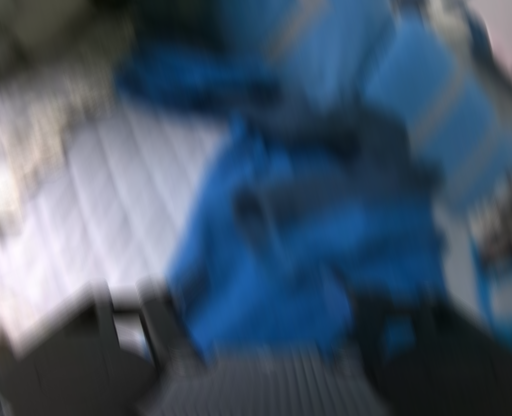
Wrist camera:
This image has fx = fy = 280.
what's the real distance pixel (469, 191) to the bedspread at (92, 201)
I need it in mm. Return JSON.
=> {"result_mm": 875}
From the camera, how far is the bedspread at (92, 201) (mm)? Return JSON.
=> {"result_mm": 243}
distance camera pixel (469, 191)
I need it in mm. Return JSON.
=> {"result_mm": 640}
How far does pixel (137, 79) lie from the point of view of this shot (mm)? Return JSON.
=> {"result_mm": 325}
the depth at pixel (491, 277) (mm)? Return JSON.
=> {"result_mm": 607}
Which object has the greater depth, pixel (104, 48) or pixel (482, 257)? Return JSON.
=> {"result": "pixel (482, 257)"}
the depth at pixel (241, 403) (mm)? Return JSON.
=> {"result_mm": 47}
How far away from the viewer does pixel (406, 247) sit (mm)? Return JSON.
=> {"result_mm": 420}
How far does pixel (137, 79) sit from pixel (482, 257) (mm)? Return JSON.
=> {"result_mm": 964}
